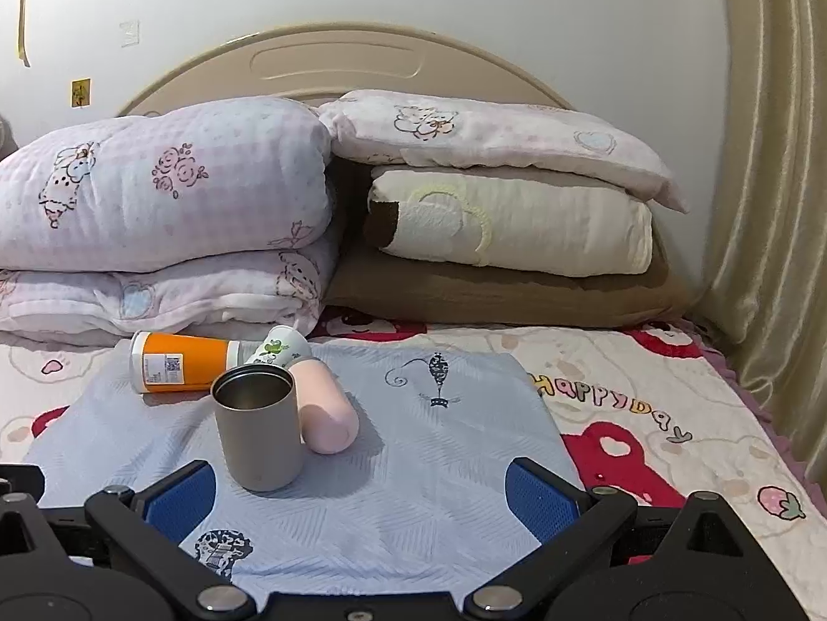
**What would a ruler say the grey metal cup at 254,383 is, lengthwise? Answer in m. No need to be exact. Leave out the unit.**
0.12

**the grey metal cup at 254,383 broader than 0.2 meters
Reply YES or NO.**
NO

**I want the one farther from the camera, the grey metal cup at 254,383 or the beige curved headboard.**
beige curved headboard

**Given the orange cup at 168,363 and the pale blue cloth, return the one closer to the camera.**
pale blue cloth

